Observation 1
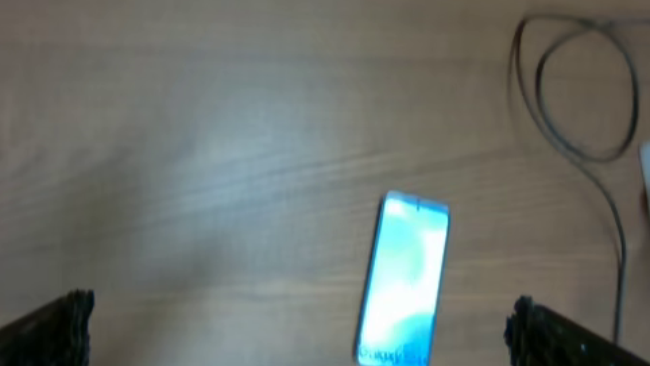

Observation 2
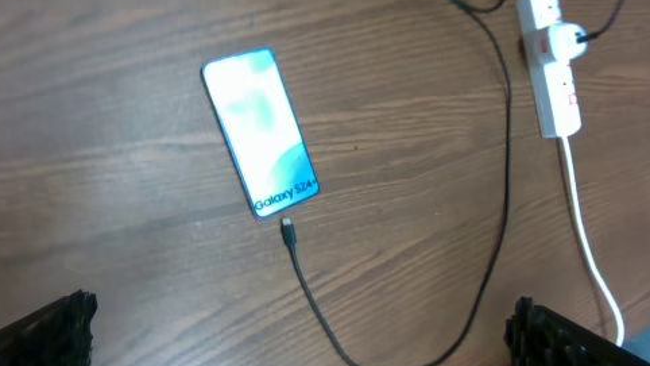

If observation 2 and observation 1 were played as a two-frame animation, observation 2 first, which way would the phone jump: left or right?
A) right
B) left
A
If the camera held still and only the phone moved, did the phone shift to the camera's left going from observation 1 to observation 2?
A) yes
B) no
A
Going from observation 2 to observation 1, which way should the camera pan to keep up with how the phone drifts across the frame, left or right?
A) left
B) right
B
